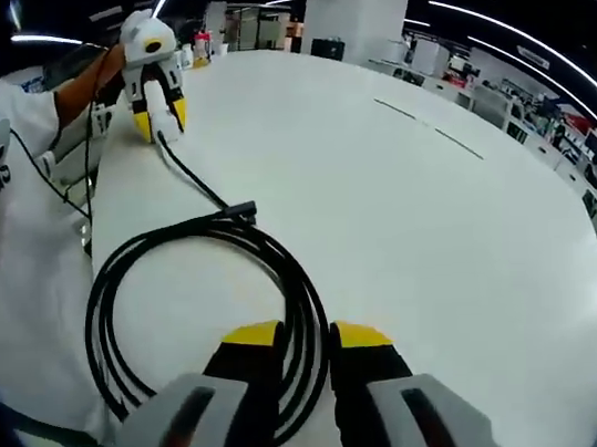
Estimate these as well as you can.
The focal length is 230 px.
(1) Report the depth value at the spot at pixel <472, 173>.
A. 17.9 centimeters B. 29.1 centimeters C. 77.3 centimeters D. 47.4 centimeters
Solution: B.
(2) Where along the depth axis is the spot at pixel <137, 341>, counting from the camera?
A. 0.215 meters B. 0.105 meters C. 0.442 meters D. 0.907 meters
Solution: B.
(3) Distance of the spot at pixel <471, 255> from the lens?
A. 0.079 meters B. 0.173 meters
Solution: B.
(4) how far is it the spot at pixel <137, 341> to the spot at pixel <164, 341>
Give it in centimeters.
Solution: 2.0 centimeters
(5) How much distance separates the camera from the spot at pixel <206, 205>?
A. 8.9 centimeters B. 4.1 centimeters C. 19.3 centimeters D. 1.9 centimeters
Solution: C.
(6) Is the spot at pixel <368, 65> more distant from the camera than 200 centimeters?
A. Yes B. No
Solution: A.
